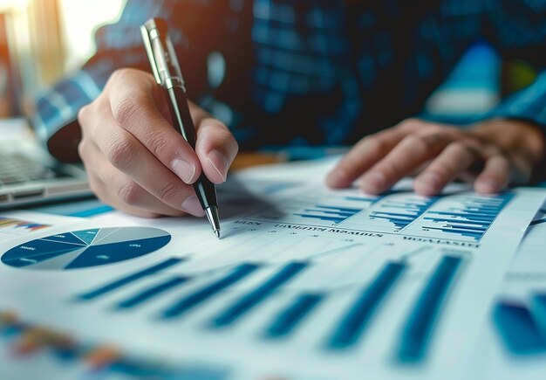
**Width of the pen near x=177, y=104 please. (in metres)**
0.010 m

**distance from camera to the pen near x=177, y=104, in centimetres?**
40.4 cm

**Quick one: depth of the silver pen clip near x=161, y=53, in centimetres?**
41.9 cm

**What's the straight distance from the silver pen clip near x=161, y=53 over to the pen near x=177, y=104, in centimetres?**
3.6 cm

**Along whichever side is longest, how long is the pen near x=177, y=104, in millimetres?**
128 mm

